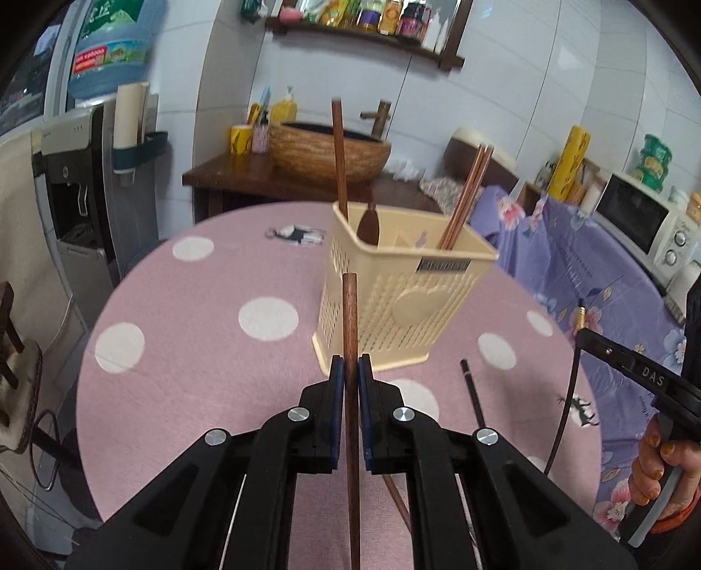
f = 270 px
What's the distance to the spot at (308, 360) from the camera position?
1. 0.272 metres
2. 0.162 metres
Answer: 1.
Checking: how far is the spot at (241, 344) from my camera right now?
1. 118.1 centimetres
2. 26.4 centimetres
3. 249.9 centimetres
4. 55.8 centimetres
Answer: 2.
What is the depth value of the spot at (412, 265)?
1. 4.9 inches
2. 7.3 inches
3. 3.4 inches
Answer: 2.
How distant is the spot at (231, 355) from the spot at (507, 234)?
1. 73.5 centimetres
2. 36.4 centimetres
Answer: 1.
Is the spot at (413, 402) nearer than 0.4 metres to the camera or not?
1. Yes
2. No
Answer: 1.
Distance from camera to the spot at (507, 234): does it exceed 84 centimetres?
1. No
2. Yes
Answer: 1.
